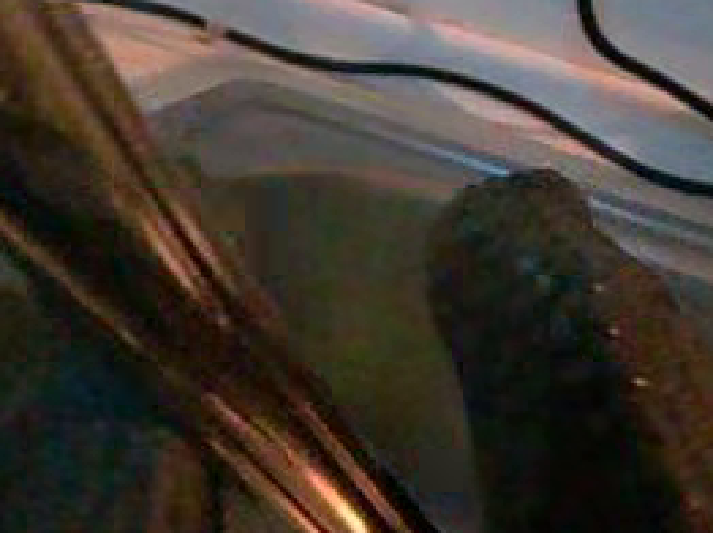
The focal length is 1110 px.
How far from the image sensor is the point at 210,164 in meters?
0.395

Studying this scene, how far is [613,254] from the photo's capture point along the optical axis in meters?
0.086

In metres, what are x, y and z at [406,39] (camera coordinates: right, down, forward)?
(0.023, -0.108, 0.509)

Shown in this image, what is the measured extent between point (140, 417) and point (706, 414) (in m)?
0.035

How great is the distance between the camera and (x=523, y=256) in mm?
86

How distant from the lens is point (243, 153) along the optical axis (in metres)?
0.410

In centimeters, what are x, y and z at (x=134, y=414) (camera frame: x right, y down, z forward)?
(-1.4, 0.9, 6.8)

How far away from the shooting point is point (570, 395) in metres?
0.073

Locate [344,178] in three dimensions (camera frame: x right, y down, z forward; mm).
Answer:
(-5, -35, 422)

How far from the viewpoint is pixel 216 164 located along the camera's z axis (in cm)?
39.7

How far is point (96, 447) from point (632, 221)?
0.386 meters

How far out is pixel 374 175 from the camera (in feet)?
1.396

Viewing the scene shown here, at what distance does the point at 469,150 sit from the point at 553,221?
1.212 ft

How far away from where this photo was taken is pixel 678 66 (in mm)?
477

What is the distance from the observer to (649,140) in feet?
1.579
